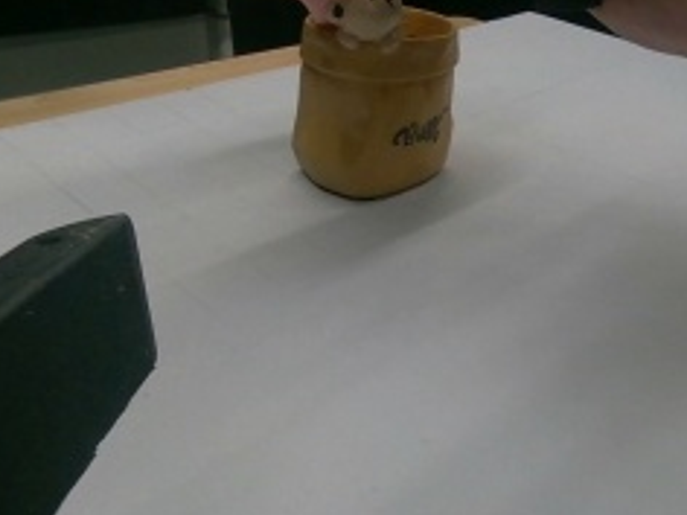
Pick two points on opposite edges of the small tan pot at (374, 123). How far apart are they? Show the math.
True span ≈ 7.5 cm
Opposite edges: (300, 97), (451, 108)
Span in pixels = √((451 − 300)² + (108 − 97)²) = 151 px
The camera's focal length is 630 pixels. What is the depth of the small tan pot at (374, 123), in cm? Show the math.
Depth = focal length × true span / span in pixels = 630 × 7.5 / 151 = 31.3 cm
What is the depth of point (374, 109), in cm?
29.3
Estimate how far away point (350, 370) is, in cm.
21.9
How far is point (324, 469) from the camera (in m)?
0.18
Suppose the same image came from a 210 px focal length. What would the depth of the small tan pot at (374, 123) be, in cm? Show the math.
Depth = focal length × true span / span in pixels = 210 × 7.5 / 151 = 10.4 cm
